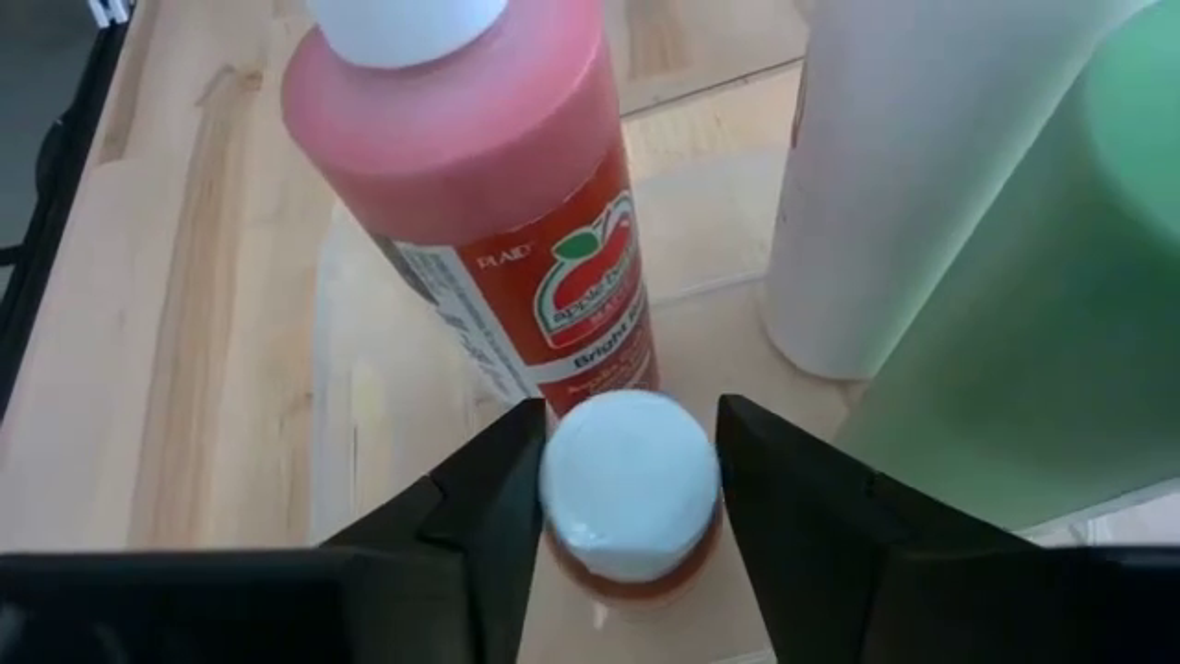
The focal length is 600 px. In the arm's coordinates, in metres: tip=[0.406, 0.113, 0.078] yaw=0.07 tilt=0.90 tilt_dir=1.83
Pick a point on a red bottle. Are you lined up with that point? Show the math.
Red bottle: pixel (469, 185)
Going straight down, the gripper lands at: (645, 432)
Offset right in the picture ≈ -0.017 m
Offset up in the picture ≈ 0.018 m
Picture right, in the arm's axes = (cos(yaw), sin(yaw)) = (cos(0.07), sin(0.07)) = (0.998, 0.070)
Picture up, in the arm's axes = (-sin(yaw), cos(yaw)) = (-0.070, 0.998)
Move = offset right · picture right + offset up · picture up = -0.017 · (0.998, 0.070) + 0.018 · (-0.070, 0.998) = (-0.018, 0.017) m
Goal = tip + move = (0.406, 0.113) + (-0.018, 0.017) = (0.388, 0.130) m
Length of the move = √((-0.018)² + 0.017²) = 0.025 m
Lined up (within 0.02 m)? 0.025 ≥ 0.02, so no
